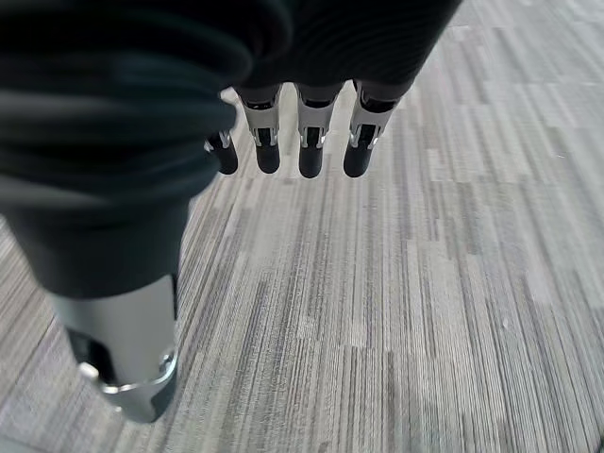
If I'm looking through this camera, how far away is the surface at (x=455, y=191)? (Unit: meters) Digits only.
0.709
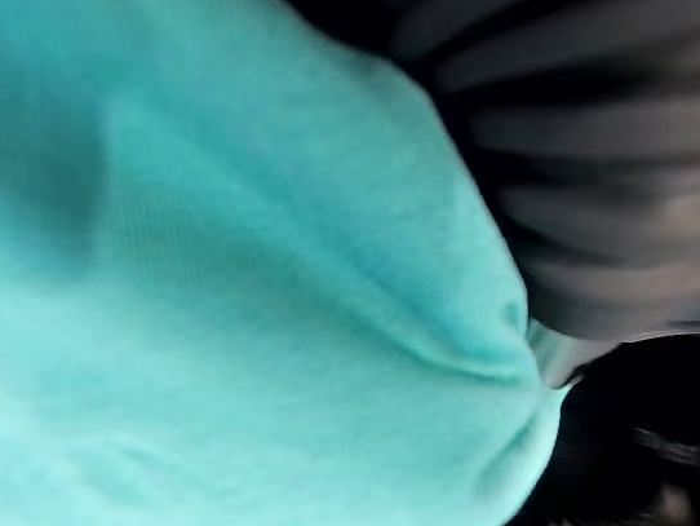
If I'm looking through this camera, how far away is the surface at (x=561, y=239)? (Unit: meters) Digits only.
0.078
